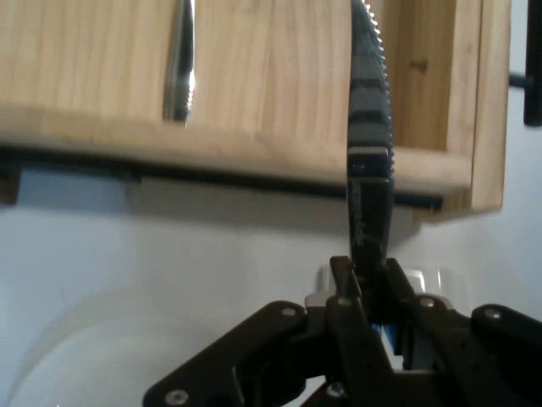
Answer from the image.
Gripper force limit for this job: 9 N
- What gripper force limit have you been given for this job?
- 9 N
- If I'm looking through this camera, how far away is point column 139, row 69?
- 368 mm.
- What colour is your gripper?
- Black
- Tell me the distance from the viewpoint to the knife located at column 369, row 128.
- 165 mm.
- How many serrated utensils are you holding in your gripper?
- Just one
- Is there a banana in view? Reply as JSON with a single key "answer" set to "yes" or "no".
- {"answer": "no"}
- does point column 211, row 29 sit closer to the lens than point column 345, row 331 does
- No.
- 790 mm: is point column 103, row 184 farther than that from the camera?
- No.
